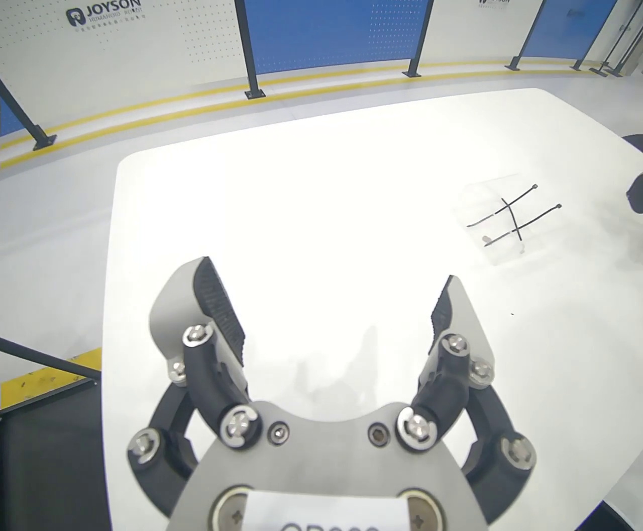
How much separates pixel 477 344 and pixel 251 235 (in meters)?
0.241

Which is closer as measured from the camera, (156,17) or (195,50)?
(156,17)

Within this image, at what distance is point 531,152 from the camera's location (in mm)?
402

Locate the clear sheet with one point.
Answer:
(498, 252)

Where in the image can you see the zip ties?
(512,216)

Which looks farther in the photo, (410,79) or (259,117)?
(410,79)

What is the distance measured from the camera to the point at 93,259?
3.224 feet

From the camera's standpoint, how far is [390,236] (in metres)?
0.281

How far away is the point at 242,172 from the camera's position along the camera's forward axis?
13.37 inches

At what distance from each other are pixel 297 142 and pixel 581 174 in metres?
0.489

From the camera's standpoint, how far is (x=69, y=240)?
1038 millimetres

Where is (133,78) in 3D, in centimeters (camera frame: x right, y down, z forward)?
(-130.7, -127.0, 150.5)

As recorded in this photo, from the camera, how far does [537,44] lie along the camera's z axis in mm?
2349

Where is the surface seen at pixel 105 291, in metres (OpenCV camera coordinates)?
(-0.215, 0.025, 0.224)

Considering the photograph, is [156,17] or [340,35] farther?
[340,35]

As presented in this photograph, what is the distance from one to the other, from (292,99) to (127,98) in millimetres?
1169

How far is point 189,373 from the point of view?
70 millimetres

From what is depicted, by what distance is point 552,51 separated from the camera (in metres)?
2.417

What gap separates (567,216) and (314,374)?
400 mm
